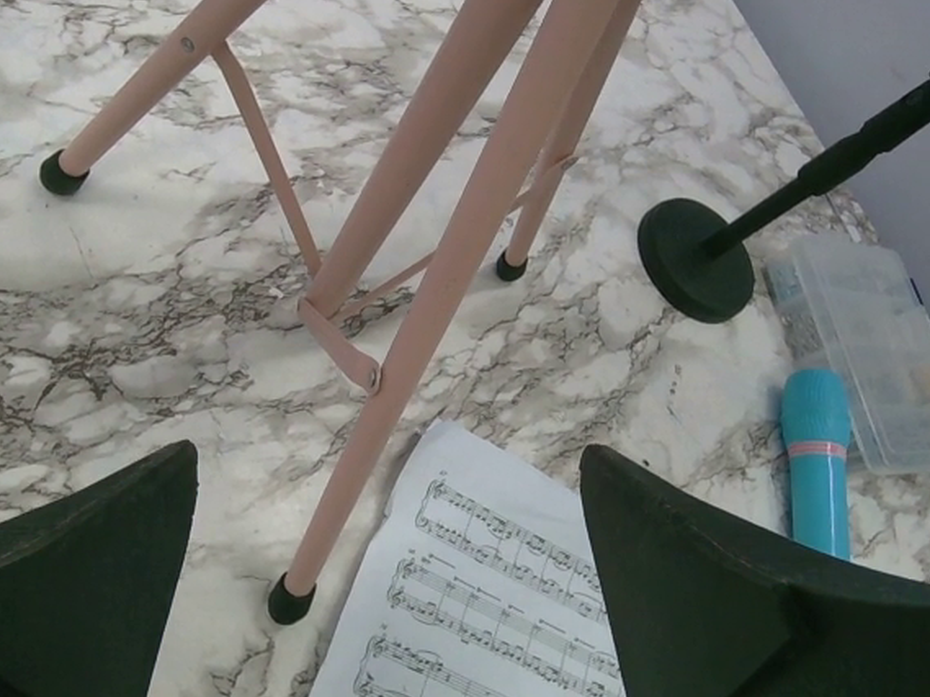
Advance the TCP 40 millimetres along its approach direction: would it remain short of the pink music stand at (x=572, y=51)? yes
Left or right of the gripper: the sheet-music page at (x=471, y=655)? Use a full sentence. For alignment with the sheet-music page at (x=471, y=655), the direction of travel is right.
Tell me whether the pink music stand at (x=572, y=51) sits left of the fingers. no
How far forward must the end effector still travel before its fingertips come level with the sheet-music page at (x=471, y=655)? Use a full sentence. Measured along the approach axis, the fingertips are short of the sheet-music page at (x=471, y=655) by 2.2 centimetres.
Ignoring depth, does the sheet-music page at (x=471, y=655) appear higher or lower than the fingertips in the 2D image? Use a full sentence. The sheet-music page at (x=471, y=655) is lower in the 2D image.
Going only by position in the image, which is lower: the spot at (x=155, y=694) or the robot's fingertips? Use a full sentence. The spot at (x=155, y=694) is lower in the image.
